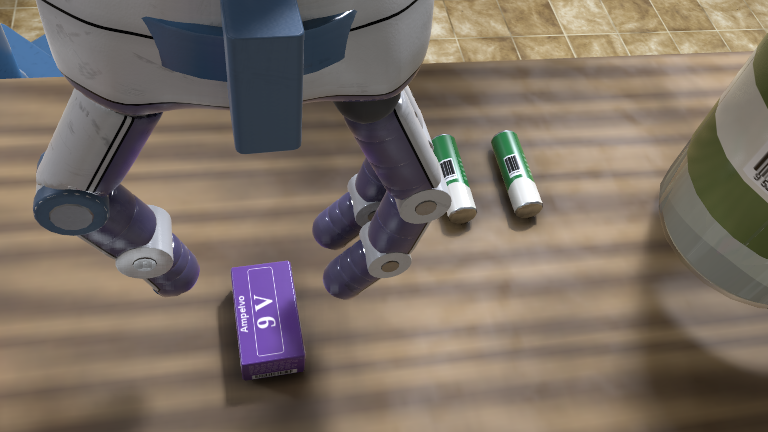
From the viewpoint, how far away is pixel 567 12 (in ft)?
6.265

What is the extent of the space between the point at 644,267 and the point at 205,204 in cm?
21.9

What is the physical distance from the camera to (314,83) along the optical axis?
0.528ft

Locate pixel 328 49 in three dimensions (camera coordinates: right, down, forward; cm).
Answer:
(-1.2, -3.7, 15.2)

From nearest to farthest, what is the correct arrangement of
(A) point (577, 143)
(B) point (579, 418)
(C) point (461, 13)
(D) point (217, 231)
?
(B) point (579, 418) < (D) point (217, 231) < (A) point (577, 143) < (C) point (461, 13)

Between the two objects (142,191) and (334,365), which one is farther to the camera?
(142,191)

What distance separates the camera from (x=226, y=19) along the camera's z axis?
12.7cm

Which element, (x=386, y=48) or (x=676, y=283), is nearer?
(x=386, y=48)

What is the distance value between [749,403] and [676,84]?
20.3 cm

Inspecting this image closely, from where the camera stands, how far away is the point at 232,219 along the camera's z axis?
1.086ft

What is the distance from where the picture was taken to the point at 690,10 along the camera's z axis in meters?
1.983

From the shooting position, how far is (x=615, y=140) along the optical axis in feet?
1.284

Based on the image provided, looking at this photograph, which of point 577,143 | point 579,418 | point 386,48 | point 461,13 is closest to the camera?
point 386,48

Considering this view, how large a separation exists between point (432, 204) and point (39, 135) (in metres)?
0.229

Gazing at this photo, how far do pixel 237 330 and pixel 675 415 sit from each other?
7.59 inches

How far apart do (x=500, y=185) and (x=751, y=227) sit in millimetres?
119

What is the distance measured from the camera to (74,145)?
0.184m

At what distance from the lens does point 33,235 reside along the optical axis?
31.3 cm

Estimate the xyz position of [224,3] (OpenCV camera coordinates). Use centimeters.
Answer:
(-3.0, -4.0, 13.0)

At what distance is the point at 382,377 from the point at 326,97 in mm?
161

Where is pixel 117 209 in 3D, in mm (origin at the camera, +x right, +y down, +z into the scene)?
(-82, -2, 211)

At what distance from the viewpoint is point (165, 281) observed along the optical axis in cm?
24.1

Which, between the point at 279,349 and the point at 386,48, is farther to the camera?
the point at 279,349
